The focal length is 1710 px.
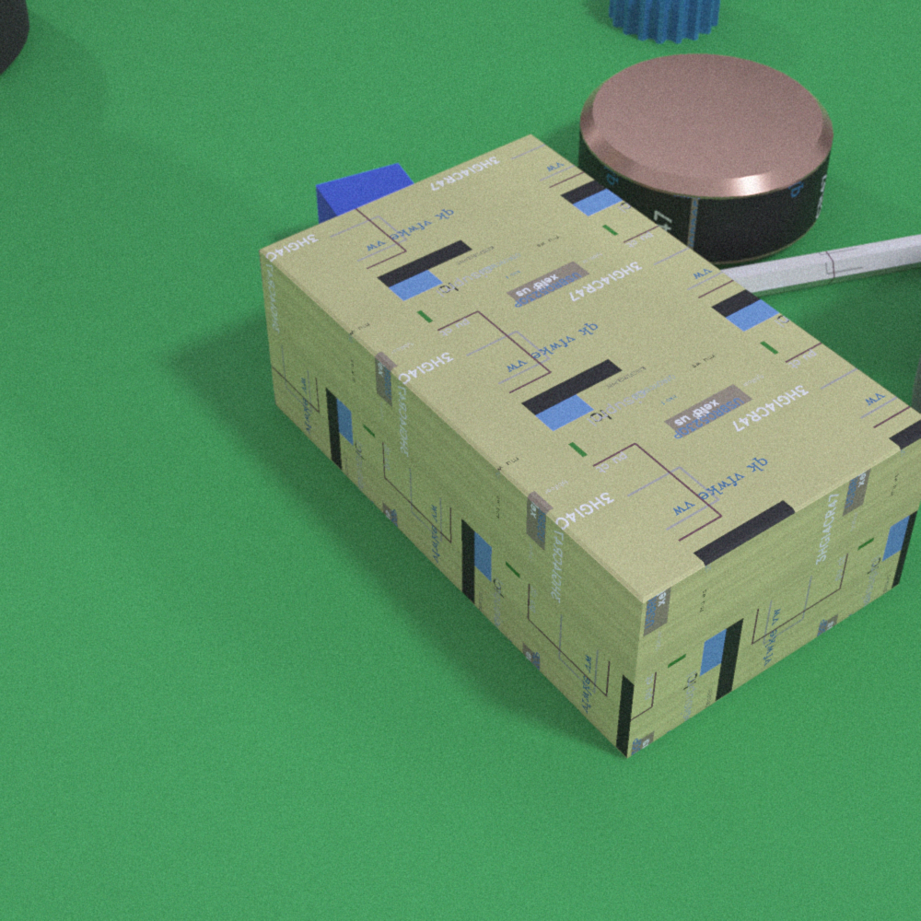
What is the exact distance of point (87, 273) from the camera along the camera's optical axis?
57.2 centimetres

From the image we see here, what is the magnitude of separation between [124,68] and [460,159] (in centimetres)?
14.5

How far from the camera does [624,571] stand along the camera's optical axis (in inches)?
15.46

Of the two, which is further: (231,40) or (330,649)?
(231,40)

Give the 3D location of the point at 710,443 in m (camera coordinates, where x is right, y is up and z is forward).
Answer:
(0.062, 0.004, 0.423)

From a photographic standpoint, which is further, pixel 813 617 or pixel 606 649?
pixel 813 617

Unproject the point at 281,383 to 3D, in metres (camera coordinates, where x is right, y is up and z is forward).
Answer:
(-0.053, 0.023, 0.512)

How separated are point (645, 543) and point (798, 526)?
0.134 feet

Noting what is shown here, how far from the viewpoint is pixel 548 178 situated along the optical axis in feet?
1.660

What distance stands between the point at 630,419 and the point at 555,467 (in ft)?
0.085

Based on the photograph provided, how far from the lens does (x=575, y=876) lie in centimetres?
40.4

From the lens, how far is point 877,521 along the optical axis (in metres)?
0.437

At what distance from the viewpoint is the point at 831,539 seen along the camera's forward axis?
42.7 cm

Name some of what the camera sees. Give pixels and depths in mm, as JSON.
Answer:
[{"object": "box", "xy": [592, 432], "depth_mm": 426}]

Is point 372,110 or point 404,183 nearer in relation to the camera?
point 404,183

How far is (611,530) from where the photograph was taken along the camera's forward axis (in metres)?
0.402

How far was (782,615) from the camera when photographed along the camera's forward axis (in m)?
0.435

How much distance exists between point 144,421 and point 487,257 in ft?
0.393
